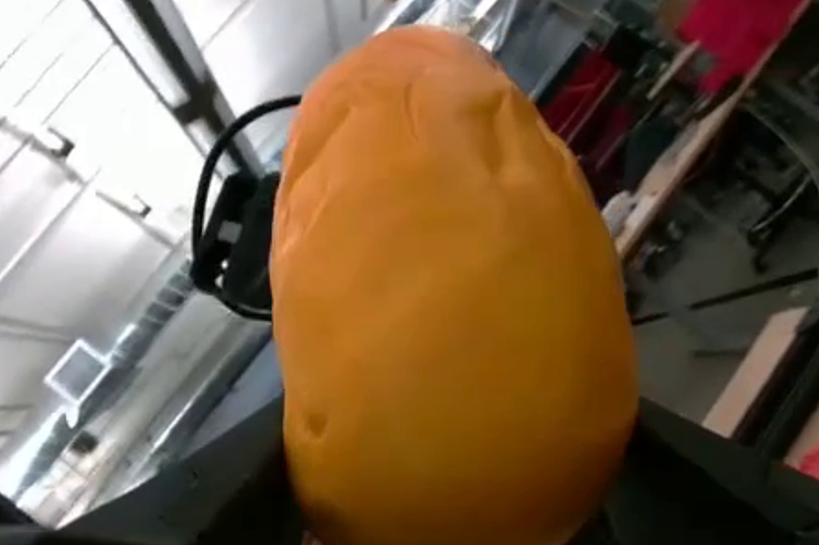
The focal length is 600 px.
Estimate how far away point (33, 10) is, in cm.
225.7
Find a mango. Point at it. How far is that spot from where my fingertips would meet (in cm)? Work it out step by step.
Where the fingertips would meet: pixel (449, 407), depth ≈ 10.9 cm
Mango: pixel (448, 303), depth ≈ 7.3 cm
Forward = object depth - fingertip depth = 7.3 - 10.9 = -3.6 cm
Right of the fingertips ≈ -0.4 cm
Down from the fingertips ≈ -1.9 cm
Total distance = sqrt(forward^2 + right^2 + down^2) = sqrt((-3.6)^2 + (-0.4)^2 + (-1.9)^2) = 4.1 cm
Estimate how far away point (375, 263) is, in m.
0.07
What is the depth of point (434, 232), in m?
0.07
